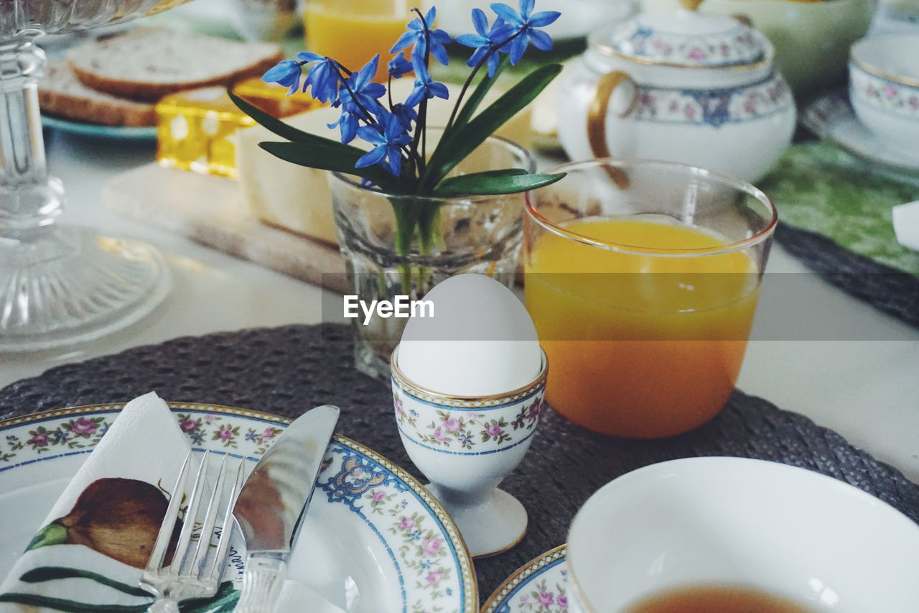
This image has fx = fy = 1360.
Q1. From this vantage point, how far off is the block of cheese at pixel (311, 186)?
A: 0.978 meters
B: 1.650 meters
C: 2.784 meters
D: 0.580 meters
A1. D

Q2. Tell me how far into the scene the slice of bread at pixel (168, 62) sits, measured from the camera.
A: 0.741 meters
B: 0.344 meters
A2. A

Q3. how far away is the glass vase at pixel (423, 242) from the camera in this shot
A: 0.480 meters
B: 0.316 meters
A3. A

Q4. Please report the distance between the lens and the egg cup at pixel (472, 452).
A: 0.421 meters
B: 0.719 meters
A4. A

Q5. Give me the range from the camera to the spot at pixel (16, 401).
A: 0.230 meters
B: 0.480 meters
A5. B

